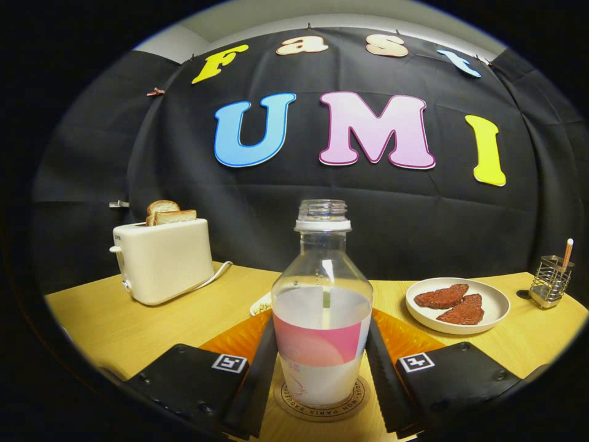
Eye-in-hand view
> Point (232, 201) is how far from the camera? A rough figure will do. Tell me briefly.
Approximately 645 mm.
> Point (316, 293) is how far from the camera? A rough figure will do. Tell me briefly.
Approximately 94 mm.
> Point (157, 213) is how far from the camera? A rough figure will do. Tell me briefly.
Approximately 328 mm.
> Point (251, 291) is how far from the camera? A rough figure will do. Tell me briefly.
Approximately 377 mm.
